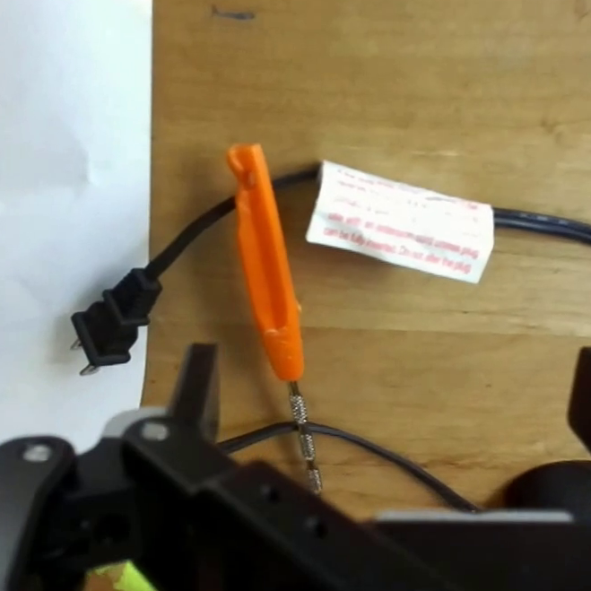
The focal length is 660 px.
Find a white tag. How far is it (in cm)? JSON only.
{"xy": [421, 229], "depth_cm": 23.2}
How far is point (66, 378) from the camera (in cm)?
29.5
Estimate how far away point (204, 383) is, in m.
0.135
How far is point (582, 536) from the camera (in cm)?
9.3
